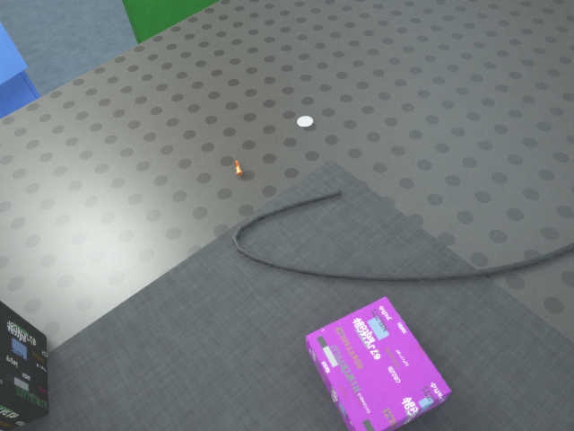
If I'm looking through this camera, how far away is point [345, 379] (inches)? Approx. 12.6 in
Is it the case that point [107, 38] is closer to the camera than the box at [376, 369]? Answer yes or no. No
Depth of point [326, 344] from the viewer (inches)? Approx. 13.2 in
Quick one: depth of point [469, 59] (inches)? Approx. 23.2 in
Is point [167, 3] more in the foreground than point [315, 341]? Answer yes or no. No
